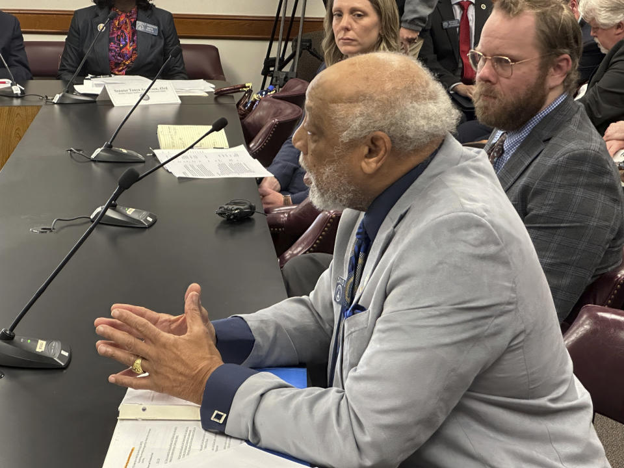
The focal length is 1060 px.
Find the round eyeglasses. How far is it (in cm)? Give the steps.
Position in the image: (496, 62)
Edge pixels: (468, 60), (544, 56)
Size in pixels = sqrt((544 - 468)^2 + (60 - 56)^2) = 76 px
Actual size: about 16.7 cm
Depth = focal length * actual size / size in pixels = 1060 * 16.7 / 76 = 232.9 cm
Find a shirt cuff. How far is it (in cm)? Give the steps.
Position in the image: (221, 395)
Edge pixels: (205, 429), (235, 364)
Size in pixels = sqrt((235 - 205)^2 + (429 - 364)^2) = 72 px
Actual size: about 11.2 cm
Depth = focal length * actual size / size in pixels = 1060 * 11.2 / 72 = 164.9 cm
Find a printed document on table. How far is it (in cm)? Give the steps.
Position in the image: (212, 163)
Edge pixels: (159, 160), (270, 172)
Size in pixels = sqrt((270 - 159)^2 + (172 - 160)^2) = 112 px
Actual size: about 29.3 cm
Depth = focal length * actual size / size in pixels = 1060 * 29.3 / 112 = 277.3 cm
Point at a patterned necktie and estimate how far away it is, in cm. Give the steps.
Position in the image: (350, 290)
Edge pixels: (329, 385), (363, 218)
Size in pixels = sqrt((363 - 329)^2 + (385 - 218)^2) = 170 px
Actual size: about 28.0 cm
Depth = focal length * actual size / size in pixels = 1060 * 28.0 / 170 = 174.6 cm
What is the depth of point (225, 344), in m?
1.77
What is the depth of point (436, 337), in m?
1.54
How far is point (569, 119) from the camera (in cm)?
223.3
